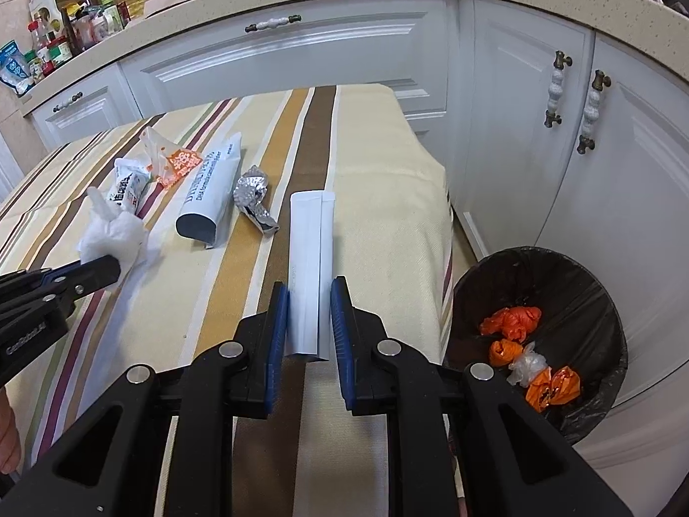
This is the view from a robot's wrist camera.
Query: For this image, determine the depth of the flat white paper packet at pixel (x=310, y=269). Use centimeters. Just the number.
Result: 13.0
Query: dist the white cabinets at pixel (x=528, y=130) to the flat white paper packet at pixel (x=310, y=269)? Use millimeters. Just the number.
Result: 504
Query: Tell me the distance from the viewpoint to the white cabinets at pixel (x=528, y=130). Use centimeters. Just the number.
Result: 41.4
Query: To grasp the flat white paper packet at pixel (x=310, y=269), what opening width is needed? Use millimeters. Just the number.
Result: 19
